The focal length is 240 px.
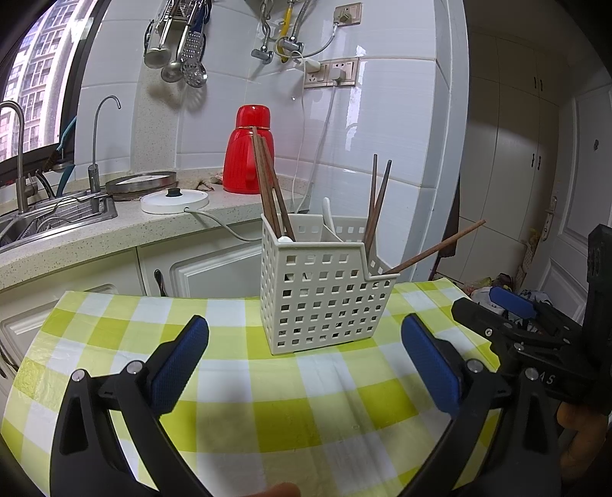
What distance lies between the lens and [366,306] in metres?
0.26

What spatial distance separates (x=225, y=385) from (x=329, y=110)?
2.019ft

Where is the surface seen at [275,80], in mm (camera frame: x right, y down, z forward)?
(-97, -560, 619)

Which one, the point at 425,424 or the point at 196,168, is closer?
the point at 425,424

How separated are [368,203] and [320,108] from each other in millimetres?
293

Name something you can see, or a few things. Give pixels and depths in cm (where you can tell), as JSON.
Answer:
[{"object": "sink", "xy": [57, 214]}, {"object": "speckled counter", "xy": [115, 233], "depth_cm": 29.2}, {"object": "cream perforated utensil caddy", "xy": [325, 302], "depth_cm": 23.9}, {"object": "green-and-white checked tablecloth", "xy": [298, 405], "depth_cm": 19.9}, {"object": "red thermos", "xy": [249, 153]}, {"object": "white spoon", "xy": [328, 218], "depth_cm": 28.0}]

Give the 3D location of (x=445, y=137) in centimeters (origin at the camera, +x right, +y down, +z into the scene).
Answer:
(38.5, -31.5, 50.8)

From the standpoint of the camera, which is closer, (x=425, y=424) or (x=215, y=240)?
(x=425, y=424)

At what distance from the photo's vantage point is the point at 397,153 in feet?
1.49

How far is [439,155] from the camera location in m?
0.51

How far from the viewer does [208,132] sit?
2.290 ft

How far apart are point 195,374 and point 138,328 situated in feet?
0.38

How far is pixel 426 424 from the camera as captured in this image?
175mm

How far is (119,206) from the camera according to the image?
40.2 centimetres

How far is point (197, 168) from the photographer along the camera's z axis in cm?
73.5

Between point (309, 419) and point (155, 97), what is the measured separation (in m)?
0.91

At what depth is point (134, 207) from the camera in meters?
0.40

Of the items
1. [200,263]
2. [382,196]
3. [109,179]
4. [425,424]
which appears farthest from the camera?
[109,179]
